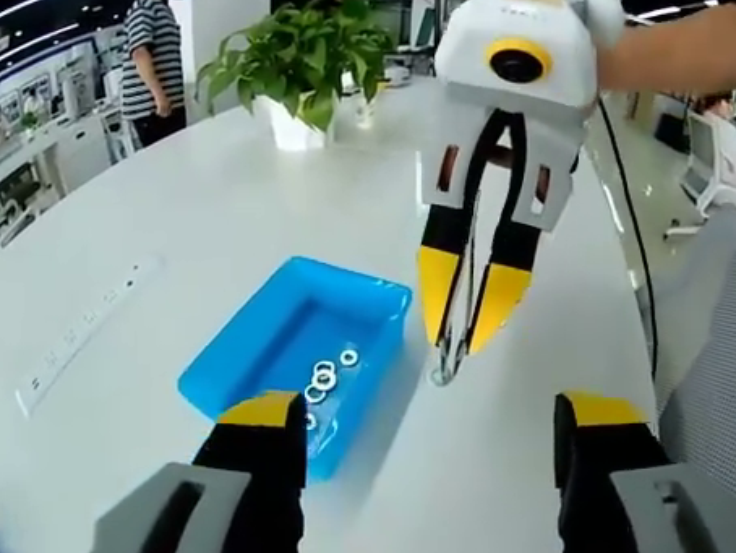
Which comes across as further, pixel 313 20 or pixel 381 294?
pixel 313 20

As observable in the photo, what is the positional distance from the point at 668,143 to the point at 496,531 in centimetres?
511.3

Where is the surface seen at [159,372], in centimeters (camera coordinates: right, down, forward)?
(-20.4, 9.5, 27.8)

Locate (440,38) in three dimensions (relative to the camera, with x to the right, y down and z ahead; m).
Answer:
(0.360, -1.346, 1.567)

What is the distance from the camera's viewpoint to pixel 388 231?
43.6cm

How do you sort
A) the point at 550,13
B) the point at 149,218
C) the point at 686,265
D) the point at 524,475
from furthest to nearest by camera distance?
the point at 149,218 → the point at 686,265 → the point at 524,475 → the point at 550,13

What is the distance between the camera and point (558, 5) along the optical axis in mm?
84

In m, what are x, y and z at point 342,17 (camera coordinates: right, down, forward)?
(-0.070, -0.482, 0.512)

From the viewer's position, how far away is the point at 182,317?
332 mm

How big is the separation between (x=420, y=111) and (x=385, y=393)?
881 mm

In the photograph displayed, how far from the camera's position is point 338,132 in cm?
77.1

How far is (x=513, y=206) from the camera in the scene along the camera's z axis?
152 mm

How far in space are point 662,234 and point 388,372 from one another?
233.7 centimetres

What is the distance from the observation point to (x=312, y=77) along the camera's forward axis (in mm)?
530

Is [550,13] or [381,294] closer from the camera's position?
[550,13]

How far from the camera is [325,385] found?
0.883ft

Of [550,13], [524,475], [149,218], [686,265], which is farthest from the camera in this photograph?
[149,218]

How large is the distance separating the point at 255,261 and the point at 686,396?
48.8 cm

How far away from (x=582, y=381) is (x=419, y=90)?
127.3cm

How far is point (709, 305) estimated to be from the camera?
0.673ft

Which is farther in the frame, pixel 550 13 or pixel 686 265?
pixel 686 265

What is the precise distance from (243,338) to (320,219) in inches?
9.33

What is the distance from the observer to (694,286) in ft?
0.758
